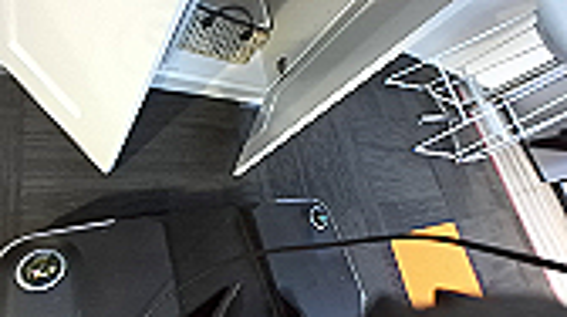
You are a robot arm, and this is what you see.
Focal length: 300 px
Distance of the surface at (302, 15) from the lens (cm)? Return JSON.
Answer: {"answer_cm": 98.4}
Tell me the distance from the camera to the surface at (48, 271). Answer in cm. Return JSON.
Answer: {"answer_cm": 40.7}
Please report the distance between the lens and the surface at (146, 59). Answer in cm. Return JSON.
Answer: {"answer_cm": 41.2}
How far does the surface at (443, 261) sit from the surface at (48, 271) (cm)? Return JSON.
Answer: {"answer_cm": 154.9}
